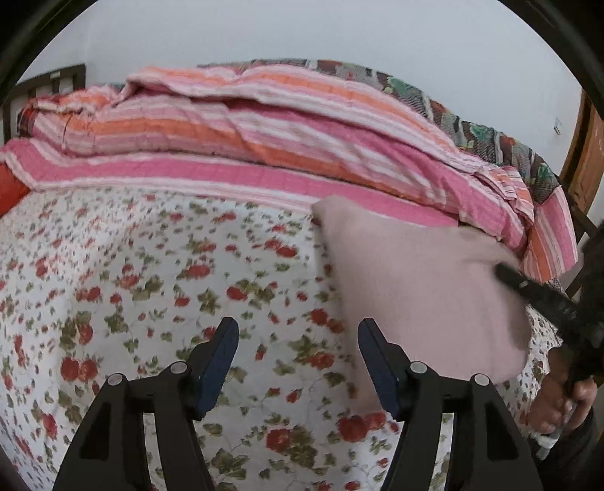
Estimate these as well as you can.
Query: Give a pixel on a floral bedsheet, and its distance along the optical axis in cm. Not visible? Then just say 'absent'.
Result: column 151, row 294, 17.7 cm
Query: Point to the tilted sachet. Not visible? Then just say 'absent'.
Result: absent
